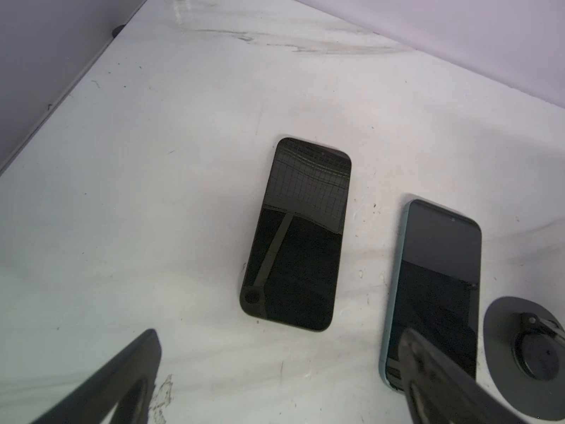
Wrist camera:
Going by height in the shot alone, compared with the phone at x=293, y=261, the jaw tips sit lower.
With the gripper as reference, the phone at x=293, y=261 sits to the right.
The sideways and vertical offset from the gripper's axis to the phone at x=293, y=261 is 11 mm to the right and 34 mm down.
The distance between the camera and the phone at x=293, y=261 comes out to 193 mm.
